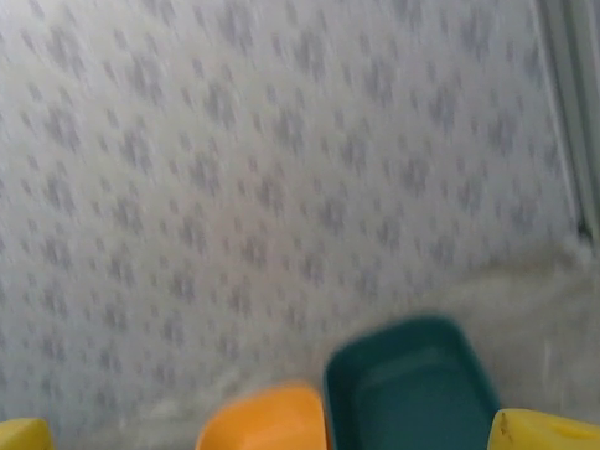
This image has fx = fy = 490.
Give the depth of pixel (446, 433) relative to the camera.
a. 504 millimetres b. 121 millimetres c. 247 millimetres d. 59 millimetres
a.
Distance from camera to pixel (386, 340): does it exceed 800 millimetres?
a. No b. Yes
a.
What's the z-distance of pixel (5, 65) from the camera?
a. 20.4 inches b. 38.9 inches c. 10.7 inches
a.
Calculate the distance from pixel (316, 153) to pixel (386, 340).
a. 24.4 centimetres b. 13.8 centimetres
a.
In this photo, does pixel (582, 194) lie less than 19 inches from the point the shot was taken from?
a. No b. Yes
a.
